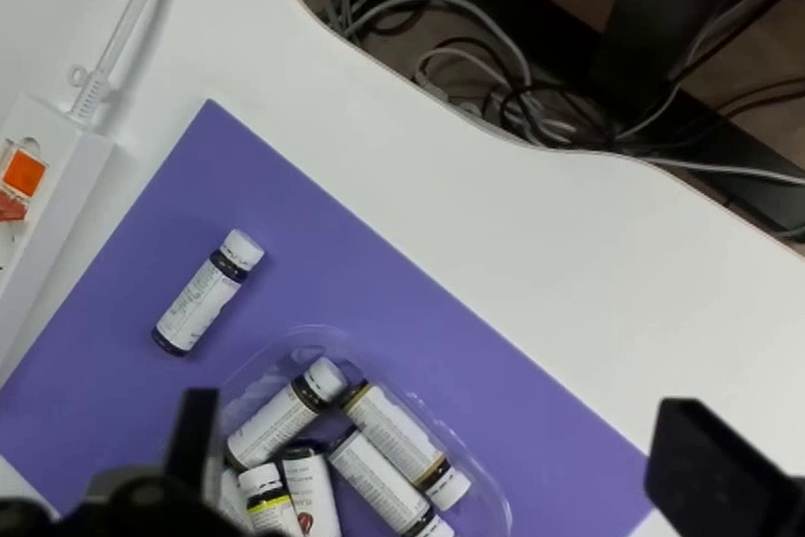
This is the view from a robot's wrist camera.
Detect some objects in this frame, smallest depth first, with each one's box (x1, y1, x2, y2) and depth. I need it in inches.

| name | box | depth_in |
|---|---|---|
| small white vial | [343, 381, 471, 510] | 16.3 |
| small white vial | [225, 357, 347, 472] | 16.8 |
| small white vial | [152, 229, 265, 357] | 17.3 |

